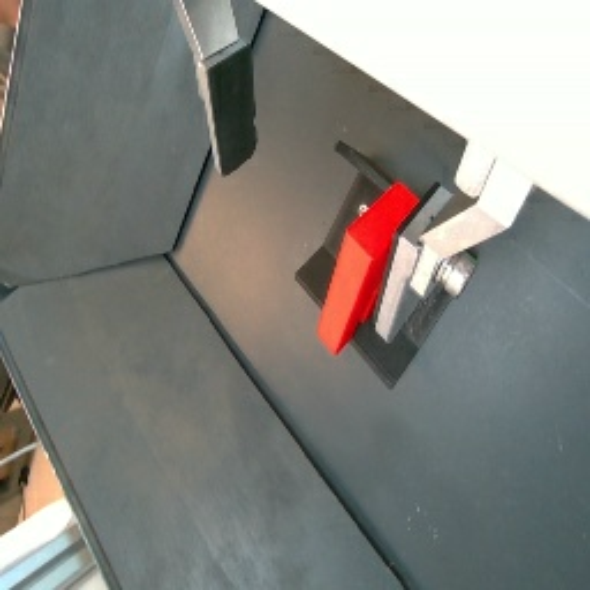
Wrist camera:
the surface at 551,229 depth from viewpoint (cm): 27.4
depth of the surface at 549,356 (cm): 28.1
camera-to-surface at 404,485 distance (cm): 34.7
